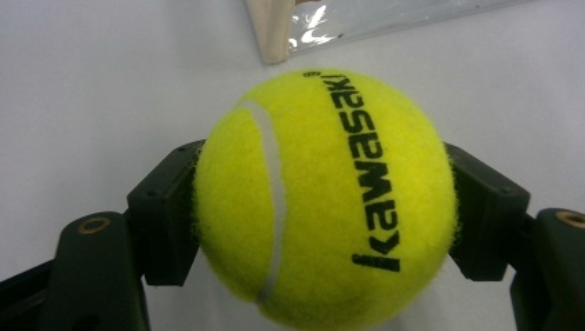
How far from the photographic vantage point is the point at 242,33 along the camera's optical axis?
13.3 centimetres

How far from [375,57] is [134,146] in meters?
0.109

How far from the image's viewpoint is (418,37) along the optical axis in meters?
0.130

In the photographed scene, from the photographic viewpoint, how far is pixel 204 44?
132mm

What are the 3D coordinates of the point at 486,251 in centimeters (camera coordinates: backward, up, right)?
(-7.5, -2.2, 4.9)

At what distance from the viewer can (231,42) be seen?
13.2cm

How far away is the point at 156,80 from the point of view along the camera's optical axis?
130 mm

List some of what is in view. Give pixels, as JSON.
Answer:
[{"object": "tennis ball", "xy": [324, 200]}]

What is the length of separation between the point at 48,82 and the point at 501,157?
0.194m

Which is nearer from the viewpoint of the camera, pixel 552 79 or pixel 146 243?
pixel 146 243

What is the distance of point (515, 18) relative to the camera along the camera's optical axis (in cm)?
13.1

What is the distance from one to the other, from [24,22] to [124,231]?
0.453 ft

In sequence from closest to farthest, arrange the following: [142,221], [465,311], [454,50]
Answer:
[142,221], [465,311], [454,50]

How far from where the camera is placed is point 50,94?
0.426 ft

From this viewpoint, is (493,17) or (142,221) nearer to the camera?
(142,221)

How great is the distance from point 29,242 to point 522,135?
0.661ft

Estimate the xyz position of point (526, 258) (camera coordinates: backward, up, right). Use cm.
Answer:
(-6.9, -2.2, 5.4)

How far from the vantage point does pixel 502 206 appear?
0.231 feet
